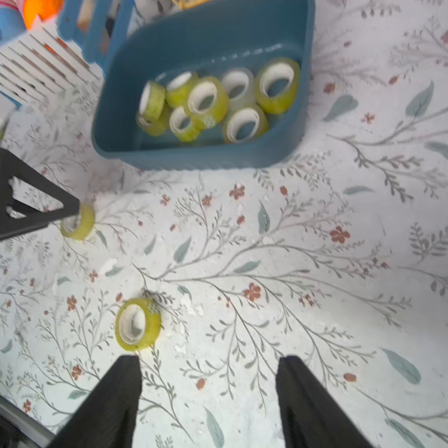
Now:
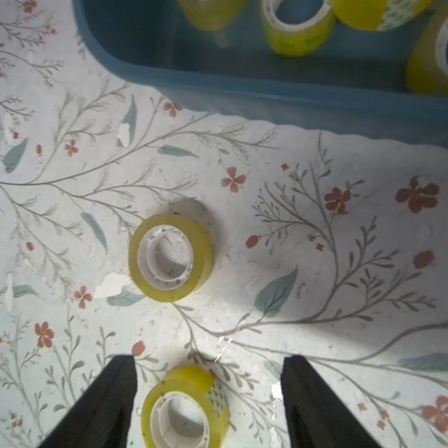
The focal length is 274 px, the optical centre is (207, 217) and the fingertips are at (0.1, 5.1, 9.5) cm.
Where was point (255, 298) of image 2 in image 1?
[173, 256]
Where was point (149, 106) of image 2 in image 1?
[130, 173]
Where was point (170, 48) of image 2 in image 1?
[138, 145]
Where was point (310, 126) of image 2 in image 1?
[192, 168]
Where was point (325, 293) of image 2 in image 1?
[202, 245]
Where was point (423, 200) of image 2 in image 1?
[239, 193]
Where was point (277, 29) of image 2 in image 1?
[177, 132]
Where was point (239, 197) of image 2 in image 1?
[167, 207]
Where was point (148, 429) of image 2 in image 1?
[118, 332]
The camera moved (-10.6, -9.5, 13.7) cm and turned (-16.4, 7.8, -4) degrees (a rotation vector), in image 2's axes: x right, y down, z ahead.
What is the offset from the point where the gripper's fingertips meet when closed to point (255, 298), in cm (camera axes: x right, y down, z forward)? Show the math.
In image 1: (173, 256)
Lens distortion: small
Without the rotation = (173, 256) rotated by (16.4, -7.8, 4) degrees = (134, 173)
Disparity in y = 173 - 298 = -125 px
Pixels from centre = 173 - 217 = -44 px
Depth = (focal length * move down - pixels from centre * move ahead) / disparity = (274 * (-9.5) - (-44) * 13.7) / (-125) = (-2603 - (-602.8)) / (-125) = -2000.2 / (-125) = 16.0 cm
Right of the camera ~ 2.8 cm
Down from the camera ~ 4.4 cm
From the fingertips = (right, down, depth) - fingertips = (2.8, 4.4, 16.0) - (0.1, 5.1, 9.5) = (2.7, -0.7, 6.5) cm
Between the fingers? no
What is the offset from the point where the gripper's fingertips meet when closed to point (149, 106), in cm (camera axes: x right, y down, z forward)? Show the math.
In image 1: (130, 173)
Lens distortion: small
Without the rotation = (130, 173) rotated by (16.4, -7.8, 4) degrees = (84, 73)
Disparity in x = 84 - 149 = -65 px
Pixels from centre = 84 - 207 = -123 px
Depth = (focal length * move right - pixels from centre * move ahead) / disparity = (274 * (-10.6) - (-123) * 13.7) / (-65) = (-2904.4 - (-1685.1)) / (-65) = -1219.3 / (-65) = 18.8 cm
Right of the camera ~ -3.9 cm
Down from the camera ~ -7.1 cm
From the fingertips = (right, down, depth) - fingertips = (-3.9, -7.1, 18.8) - (0.1, 5.1, 9.5) = (-4.0, -12.2, 9.3) cm
Between the fingers? no
